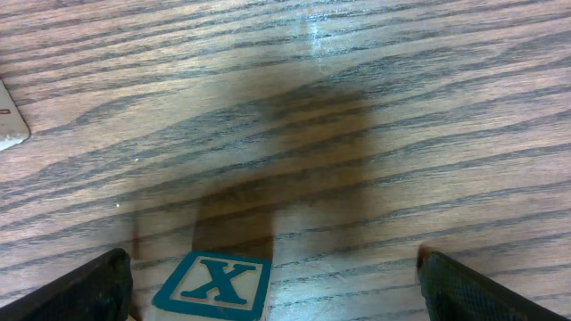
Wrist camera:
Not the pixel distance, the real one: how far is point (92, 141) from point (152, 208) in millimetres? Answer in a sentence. I get 30 mm.
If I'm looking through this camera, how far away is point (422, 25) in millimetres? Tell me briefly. Maybe 84 mm.
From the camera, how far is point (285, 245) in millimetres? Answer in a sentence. That's 99 mm.
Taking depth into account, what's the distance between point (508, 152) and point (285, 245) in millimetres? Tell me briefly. Best guess: 76 mm.
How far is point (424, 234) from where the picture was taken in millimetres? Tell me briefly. 95 mm from the camera.
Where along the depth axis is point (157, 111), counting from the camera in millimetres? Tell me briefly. Looks like 94 mm.
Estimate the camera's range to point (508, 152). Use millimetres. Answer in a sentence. It's about 88 mm away.
